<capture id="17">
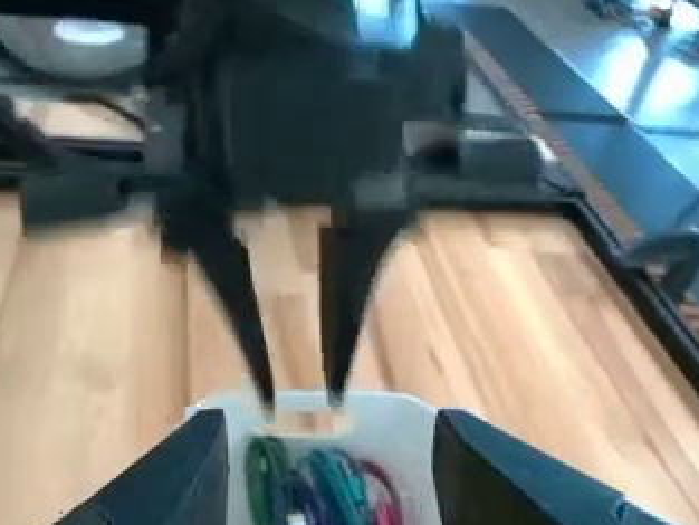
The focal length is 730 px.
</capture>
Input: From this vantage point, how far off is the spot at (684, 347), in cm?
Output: about 60 cm
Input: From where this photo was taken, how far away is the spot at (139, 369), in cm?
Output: about 48 cm
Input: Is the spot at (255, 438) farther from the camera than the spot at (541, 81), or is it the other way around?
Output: the spot at (541, 81)
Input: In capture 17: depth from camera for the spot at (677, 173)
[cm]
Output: about 293 cm
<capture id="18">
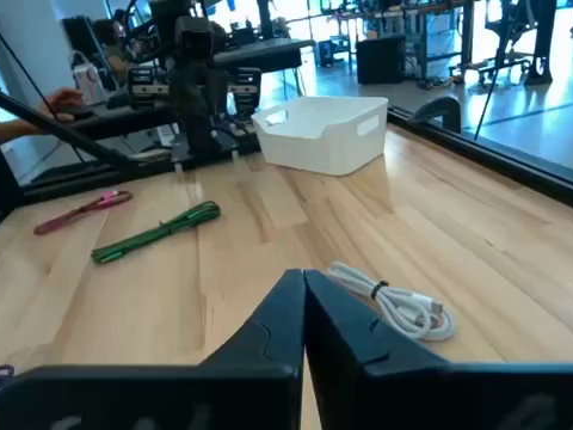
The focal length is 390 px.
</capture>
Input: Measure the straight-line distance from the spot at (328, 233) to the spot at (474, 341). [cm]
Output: about 19 cm
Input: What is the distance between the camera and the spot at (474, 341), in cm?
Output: about 28 cm
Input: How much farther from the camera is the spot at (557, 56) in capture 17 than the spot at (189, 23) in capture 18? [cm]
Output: 324 cm
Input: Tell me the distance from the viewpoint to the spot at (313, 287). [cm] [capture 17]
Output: about 59 cm
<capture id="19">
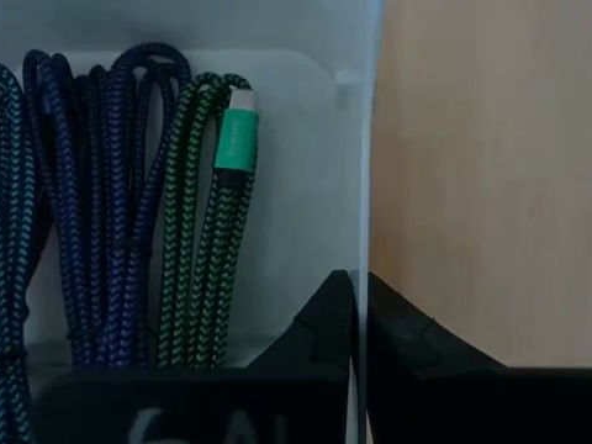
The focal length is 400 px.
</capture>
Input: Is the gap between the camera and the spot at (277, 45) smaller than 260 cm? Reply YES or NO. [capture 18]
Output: YES
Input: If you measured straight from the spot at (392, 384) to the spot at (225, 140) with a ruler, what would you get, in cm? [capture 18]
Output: about 71 cm
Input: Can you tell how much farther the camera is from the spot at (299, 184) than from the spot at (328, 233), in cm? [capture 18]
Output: about 13 cm
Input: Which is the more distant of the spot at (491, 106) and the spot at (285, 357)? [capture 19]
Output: the spot at (491, 106)
